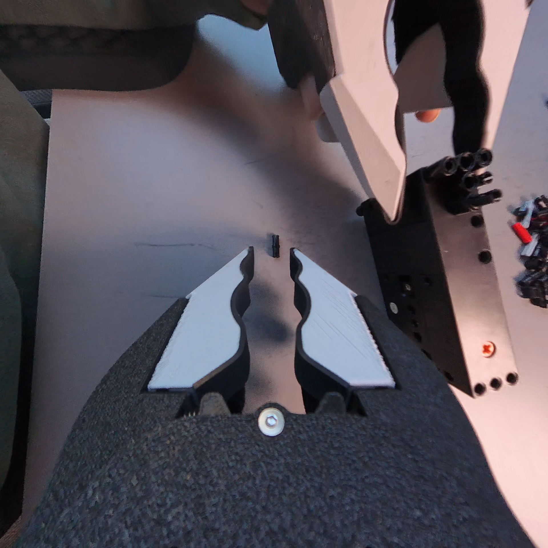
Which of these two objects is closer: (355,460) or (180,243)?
(355,460)

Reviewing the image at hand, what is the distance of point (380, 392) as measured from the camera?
0.062 meters

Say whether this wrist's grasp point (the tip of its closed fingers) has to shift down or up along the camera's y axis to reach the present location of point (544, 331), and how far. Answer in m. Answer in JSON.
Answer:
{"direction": "down", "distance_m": 0.055}

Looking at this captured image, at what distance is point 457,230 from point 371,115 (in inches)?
2.38

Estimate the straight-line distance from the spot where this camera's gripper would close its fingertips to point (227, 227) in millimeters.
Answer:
43

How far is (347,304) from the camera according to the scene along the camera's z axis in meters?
0.091

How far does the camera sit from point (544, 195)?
0.573 ft

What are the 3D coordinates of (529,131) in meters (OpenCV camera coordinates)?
(0.210, -0.117, 0.189)

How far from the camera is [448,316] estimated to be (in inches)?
4.10

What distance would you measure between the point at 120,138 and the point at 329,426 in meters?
0.228

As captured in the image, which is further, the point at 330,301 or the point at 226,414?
the point at 330,301

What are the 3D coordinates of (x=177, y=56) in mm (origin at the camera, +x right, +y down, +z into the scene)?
(-76, -171, 181)

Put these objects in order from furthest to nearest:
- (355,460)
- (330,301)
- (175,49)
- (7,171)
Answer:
1. (175,49)
2. (7,171)
3. (330,301)
4. (355,460)

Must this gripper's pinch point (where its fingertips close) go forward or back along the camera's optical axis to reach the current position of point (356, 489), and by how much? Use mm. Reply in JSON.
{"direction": "back", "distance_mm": 110}

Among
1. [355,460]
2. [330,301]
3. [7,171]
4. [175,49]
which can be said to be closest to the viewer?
[355,460]

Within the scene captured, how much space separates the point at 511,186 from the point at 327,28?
197 mm

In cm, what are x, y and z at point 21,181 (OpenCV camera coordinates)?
(-17.6, -6.4, 16.0)

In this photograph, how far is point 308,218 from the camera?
17.2 cm

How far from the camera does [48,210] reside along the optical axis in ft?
0.545

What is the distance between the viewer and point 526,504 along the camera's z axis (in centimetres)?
14.5

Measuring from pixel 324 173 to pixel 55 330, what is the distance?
21.9 centimetres

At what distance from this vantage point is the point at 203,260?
165 millimetres

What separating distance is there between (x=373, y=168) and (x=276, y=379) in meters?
0.134

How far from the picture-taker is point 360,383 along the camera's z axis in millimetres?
64

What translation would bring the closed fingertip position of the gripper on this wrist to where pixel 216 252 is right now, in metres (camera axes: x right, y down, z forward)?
(-0.041, -0.001, 0.013)

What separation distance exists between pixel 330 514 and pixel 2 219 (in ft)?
0.728

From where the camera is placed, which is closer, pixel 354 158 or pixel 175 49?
pixel 354 158
